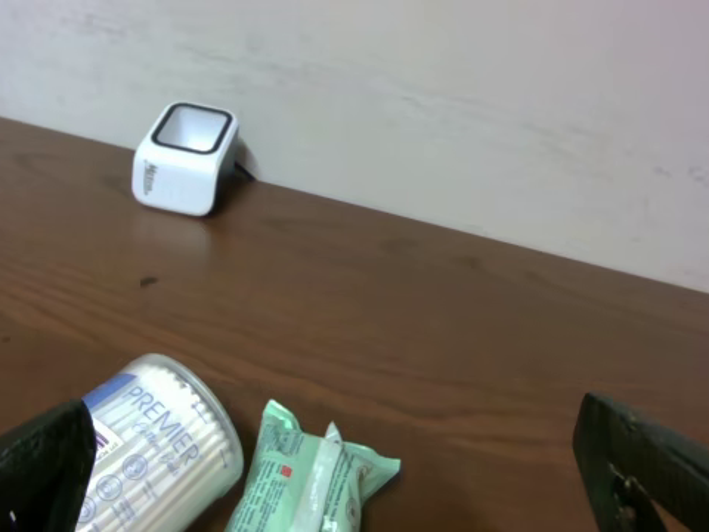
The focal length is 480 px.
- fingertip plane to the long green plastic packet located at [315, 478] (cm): 9.9
